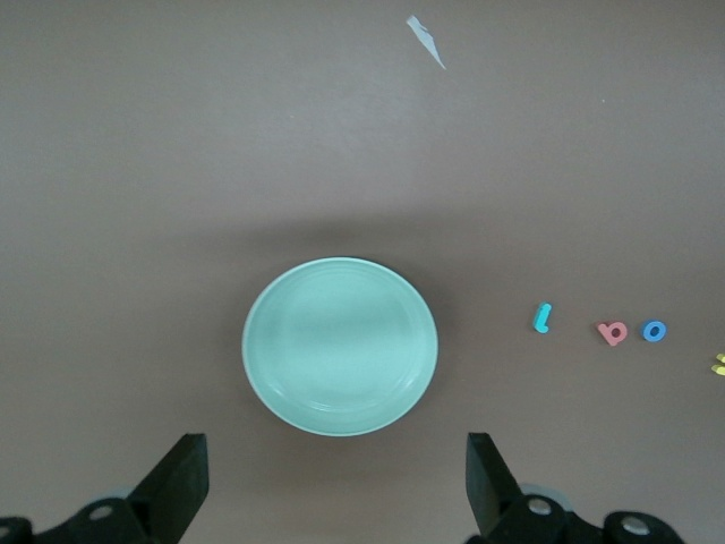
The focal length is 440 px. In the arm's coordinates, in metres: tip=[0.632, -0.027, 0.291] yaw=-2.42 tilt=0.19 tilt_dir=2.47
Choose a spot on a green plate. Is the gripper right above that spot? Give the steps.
Green plate: pixel (341, 339)
Spot straight below the gripper: (344, 263)
Error right in the picture ~ -0.007 m
Error up in the picture ~ -0.086 m
Picture right, in the arm's axes = (cos(yaw), sin(yaw)) = (cos(-2.42), sin(-2.42)) = (-0.751, -0.661)
Picture up, in the arm's axes = (-sin(yaw), cos(yaw)) = (0.661, -0.751)
Move = error right * picture right + error up * picture up = -0.007 * (-0.751, -0.661) + (-0.086) * (0.661, -0.751) = (-0.052, 0.069) m
Target = tip + move = (0.632, -0.027) + (-0.052, 0.069) = (0.580, 0.042) m
Distance to move = sqrt((-0.052)**2 + 0.069**2) = 0.086 m
Lined up (within 0.02 m)? 0.086 >= 0.02, so no
